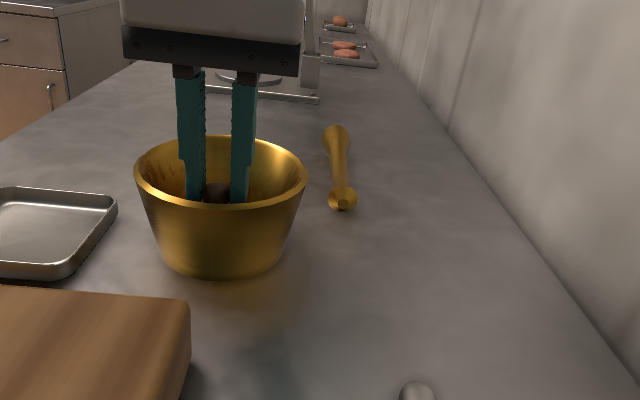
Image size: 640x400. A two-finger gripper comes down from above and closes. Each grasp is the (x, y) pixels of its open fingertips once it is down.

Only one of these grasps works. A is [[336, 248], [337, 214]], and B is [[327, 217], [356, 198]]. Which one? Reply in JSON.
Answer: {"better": "B", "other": "misses"}

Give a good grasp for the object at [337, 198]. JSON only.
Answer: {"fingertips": [[309, 205], [372, 207]]}

